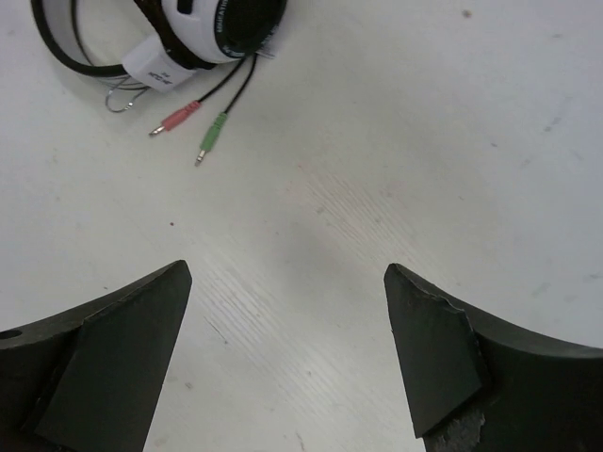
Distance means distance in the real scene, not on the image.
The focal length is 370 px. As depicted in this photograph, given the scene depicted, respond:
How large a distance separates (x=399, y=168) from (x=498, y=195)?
0.08 m

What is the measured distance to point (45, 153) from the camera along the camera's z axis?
0.31 meters

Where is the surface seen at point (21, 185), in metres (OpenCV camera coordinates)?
(-0.236, -0.039, 0.307)

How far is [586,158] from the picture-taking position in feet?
0.95

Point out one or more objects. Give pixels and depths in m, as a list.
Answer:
- red plug (174, 118): 0.296 m
- white earcup (203, 24): 0.224 m
- green plug (213, 132): 0.296 m

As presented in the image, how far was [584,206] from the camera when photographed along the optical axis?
0.29 metres

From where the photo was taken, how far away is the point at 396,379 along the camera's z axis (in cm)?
29.8

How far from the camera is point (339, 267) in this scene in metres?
0.30

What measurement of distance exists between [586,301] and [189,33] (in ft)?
1.16

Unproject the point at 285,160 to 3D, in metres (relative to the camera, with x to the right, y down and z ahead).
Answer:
(-0.014, -0.057, 0.299)

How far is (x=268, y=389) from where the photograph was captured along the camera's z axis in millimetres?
301

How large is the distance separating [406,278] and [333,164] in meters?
0.19

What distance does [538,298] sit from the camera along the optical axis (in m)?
0.29

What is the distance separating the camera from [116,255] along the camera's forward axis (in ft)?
1.00

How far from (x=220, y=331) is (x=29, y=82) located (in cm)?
26.3

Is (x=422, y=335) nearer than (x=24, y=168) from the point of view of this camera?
Yes

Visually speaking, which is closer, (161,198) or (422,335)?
(422,335)
